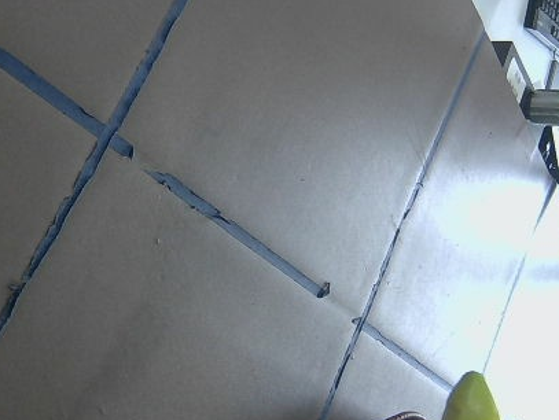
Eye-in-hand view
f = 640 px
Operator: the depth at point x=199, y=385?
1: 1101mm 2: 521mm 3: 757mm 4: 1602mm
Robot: 2
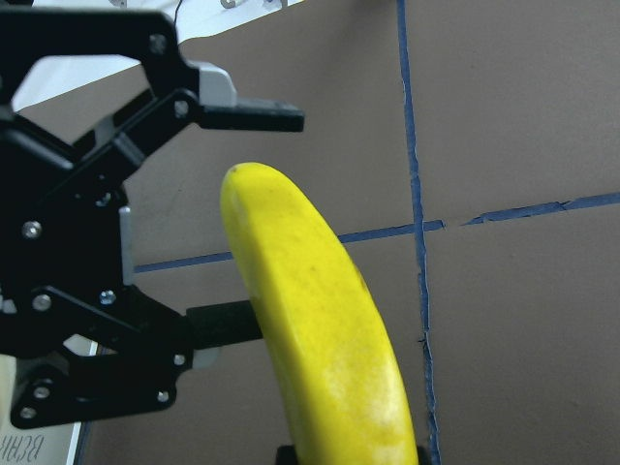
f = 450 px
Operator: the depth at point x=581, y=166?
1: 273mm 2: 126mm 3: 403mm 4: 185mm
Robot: 3
